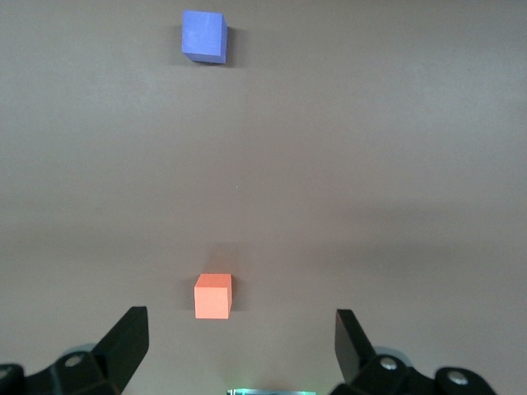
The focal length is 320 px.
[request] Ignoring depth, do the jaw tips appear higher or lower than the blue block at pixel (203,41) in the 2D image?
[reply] In the 2D image, the jaw tips appear lower than the blue block at pixel (203,41).
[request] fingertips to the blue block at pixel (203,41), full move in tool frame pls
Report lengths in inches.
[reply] 3.2 inches to the left, 10.3 inches up and 14.0 inches forward to get there.
